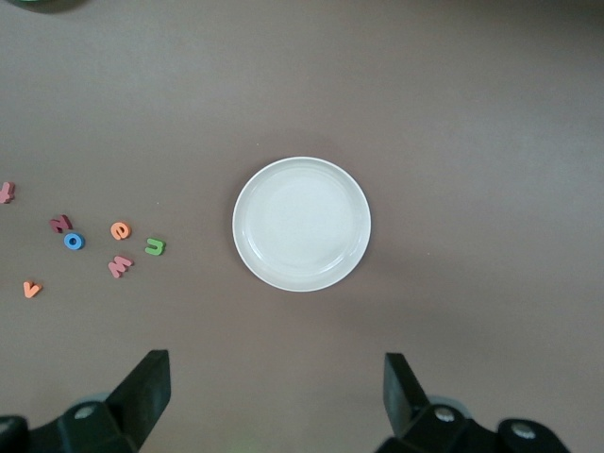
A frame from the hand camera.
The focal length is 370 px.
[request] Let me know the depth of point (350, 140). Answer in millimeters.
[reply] 525 mm
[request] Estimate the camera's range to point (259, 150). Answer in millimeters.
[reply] 525 mm
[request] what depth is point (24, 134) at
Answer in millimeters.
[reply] 513 mm
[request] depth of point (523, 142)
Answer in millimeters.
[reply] 532 mm
